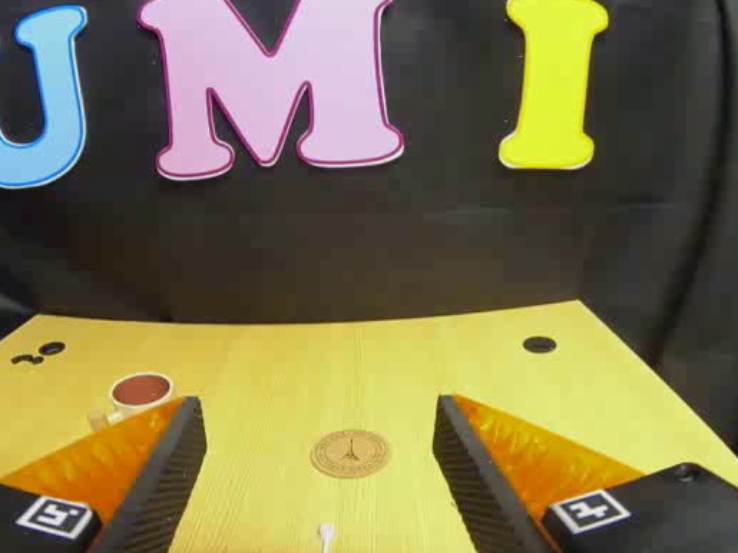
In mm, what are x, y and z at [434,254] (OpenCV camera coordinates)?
(106, -38, 735)

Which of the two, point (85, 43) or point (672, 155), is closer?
point (85, 43)

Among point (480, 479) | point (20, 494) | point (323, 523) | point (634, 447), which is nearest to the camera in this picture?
point (20, 494)

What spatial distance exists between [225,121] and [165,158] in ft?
0.359

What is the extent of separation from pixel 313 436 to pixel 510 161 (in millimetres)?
519

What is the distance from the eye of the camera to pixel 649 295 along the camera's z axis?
78.9 centimetres

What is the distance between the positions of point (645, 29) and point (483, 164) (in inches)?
15.92

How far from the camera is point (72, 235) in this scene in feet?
2.174

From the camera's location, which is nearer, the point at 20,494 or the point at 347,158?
the point at 20,494

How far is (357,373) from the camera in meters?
0.667

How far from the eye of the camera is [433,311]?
0.802m

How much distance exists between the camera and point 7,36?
440 millimetres

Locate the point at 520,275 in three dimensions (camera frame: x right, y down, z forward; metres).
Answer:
(0.264, 0.006, 0.772)

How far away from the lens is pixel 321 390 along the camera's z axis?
2.071 feet

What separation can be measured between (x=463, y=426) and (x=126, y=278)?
0.750m

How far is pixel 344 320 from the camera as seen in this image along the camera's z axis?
31.76 inches

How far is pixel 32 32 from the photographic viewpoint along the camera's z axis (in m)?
0.447

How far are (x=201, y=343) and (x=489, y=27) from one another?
730 millimetres

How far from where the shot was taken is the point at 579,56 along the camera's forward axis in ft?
1.907

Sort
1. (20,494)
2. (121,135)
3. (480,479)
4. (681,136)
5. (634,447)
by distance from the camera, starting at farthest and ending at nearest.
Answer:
1. (681,136)
2. (121,135)
3. (634,447)
4. (480,479)
5. (20,494)

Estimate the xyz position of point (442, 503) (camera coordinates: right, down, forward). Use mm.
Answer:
(84, 271, 425)

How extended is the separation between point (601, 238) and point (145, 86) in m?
0.789

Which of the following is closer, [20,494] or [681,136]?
[20,494]
